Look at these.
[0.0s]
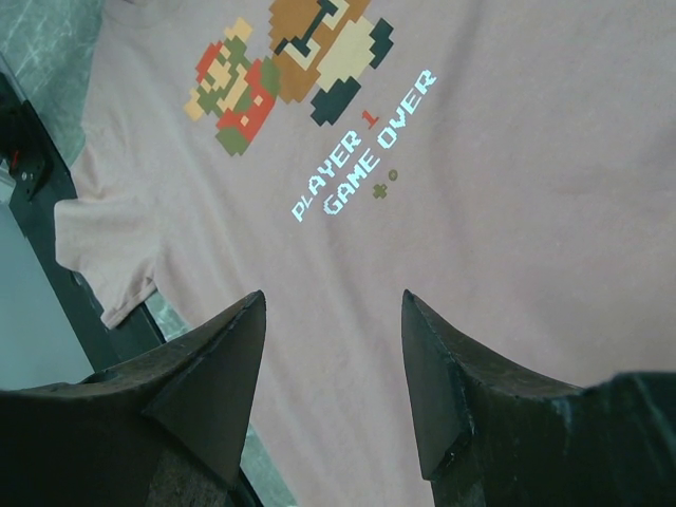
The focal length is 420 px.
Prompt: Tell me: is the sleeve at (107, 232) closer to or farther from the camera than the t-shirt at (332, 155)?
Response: Farther

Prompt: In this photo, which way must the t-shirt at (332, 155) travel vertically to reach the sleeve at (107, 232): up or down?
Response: Down

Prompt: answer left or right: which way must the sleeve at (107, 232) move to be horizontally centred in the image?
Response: Right

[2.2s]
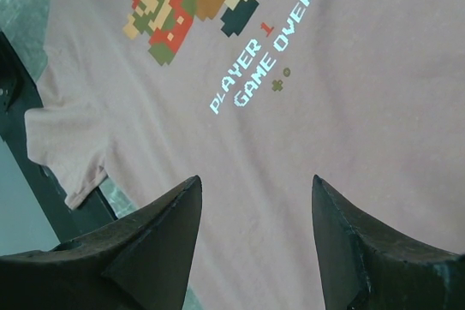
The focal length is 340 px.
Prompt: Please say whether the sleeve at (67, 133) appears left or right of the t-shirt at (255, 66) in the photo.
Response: Left

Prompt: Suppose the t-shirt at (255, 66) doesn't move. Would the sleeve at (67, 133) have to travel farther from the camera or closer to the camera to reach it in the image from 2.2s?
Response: Closer

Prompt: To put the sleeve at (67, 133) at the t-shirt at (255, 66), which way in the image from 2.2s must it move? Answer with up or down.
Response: Up

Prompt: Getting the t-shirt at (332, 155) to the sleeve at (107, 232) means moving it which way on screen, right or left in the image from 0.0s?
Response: Left

